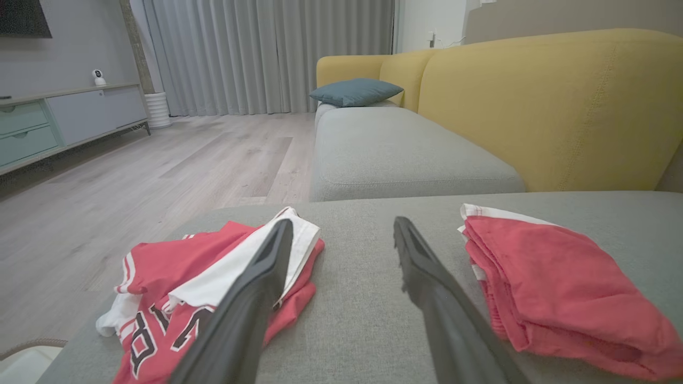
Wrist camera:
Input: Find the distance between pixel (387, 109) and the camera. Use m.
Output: 1.49
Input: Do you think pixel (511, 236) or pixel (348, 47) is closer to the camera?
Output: pixel (511, 236)
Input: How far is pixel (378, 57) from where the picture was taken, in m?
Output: 2.66
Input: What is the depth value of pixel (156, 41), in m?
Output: 3.13
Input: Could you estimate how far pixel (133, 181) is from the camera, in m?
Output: 1.54
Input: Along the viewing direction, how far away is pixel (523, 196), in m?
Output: 0.47
